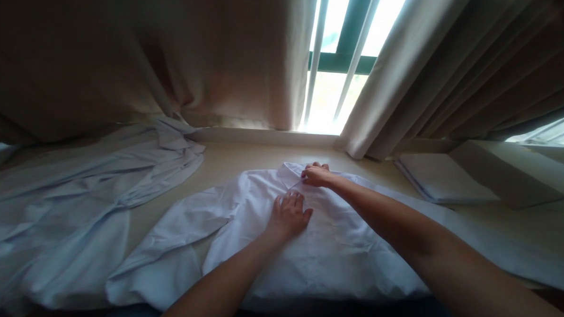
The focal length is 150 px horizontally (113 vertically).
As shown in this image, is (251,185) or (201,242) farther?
(251,185)

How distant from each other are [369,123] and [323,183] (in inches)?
12.90

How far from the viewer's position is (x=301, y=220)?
37.2cm

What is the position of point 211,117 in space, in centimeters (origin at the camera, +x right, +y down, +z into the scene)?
(-28.7, -22.4, 66.3)

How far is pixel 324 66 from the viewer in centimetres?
51.1

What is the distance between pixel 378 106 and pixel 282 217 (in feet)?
1.671

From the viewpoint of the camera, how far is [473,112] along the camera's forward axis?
1.606 ft

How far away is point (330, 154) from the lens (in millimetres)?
756

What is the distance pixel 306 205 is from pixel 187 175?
415 millimetres

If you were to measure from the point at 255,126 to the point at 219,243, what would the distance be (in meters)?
0.566

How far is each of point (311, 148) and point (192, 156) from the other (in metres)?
0.559

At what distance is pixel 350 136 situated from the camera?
22.91 inches

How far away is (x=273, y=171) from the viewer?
54.9cm

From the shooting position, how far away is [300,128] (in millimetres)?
715

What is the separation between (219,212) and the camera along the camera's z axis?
423 mm

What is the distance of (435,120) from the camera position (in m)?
0.513

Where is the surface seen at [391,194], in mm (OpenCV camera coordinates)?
(377, 163, 470)

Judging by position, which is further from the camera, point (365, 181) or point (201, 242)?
point (365, 181)

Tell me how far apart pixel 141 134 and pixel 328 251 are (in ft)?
2.693

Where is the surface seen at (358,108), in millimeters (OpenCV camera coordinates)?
(268, -231, 498)
